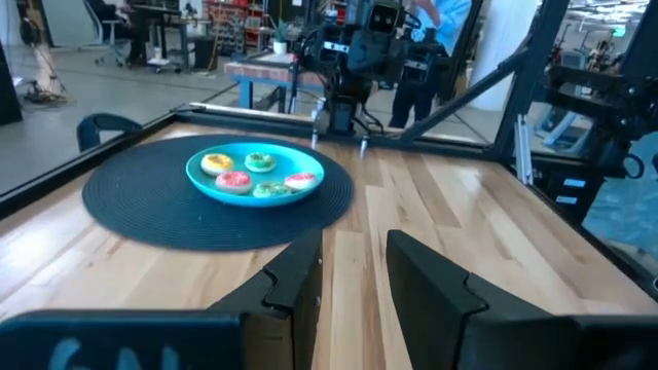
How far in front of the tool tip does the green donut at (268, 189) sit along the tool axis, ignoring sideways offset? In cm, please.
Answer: 32.5 cm
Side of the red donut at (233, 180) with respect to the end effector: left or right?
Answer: Left
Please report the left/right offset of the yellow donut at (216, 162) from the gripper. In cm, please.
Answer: Left 18.9 cm
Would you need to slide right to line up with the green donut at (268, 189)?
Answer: No
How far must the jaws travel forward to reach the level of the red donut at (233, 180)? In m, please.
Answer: 0.348 m
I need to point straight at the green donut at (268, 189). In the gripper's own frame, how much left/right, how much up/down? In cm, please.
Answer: Left 9.6 cm / down 10.0 cm
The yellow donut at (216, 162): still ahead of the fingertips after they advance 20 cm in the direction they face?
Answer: Yes
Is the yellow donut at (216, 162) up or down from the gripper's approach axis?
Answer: Down
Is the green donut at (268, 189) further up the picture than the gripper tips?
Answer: Yes
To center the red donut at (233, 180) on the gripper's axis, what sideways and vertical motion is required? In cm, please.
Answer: Left 14.9 cm / down 9.5 cm
